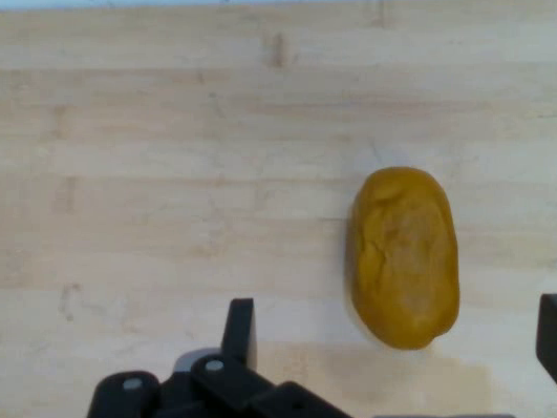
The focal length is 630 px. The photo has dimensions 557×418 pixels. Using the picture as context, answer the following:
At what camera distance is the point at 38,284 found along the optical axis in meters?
0.399

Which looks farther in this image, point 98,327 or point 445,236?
point 98,327

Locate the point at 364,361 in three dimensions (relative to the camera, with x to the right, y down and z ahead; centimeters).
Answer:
(4.9, 8.6, 36.0)

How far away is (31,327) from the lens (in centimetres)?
39.3

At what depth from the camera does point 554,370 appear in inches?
6.17

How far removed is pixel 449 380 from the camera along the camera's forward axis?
1.153 ft

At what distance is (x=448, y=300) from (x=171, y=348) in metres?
0.166

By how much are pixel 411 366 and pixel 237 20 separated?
0.243 m

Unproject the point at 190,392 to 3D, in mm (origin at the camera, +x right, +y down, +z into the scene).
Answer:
(-18, 36, 127)

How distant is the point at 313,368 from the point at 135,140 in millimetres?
182

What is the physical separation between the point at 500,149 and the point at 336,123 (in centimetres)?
9.8

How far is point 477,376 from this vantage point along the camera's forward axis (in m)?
0.350

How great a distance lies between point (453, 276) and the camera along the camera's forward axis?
0.314 meters

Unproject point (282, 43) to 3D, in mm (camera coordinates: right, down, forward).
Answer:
(3, -107, 410)

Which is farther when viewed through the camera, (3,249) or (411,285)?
(3,249)

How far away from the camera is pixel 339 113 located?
1.293ft

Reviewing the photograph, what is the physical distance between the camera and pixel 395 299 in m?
0.309

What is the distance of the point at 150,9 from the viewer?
0.428 m

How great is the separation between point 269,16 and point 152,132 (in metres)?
0.108

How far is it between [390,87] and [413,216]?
111 mm

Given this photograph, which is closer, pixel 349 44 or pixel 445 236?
pixel 445 236
